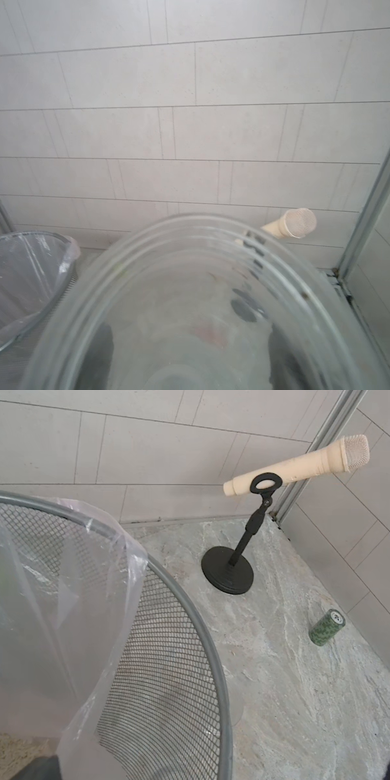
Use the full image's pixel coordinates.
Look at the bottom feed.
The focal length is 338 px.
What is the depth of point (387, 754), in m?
0.573
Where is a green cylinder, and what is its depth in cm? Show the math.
Location: (328, 627)
Opposite edges: (312, 641), (341, 613)
Size in pixels = sqrt((341 - 312)^2 + (641 - 613)^2) = 40 px
Physical size: about 7.7 cm
Depth = focal length * physical size / size in pixels = 338 * 7.7 / 40 = 65.1 cm
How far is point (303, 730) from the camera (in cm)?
53.4
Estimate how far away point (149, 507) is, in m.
0.699
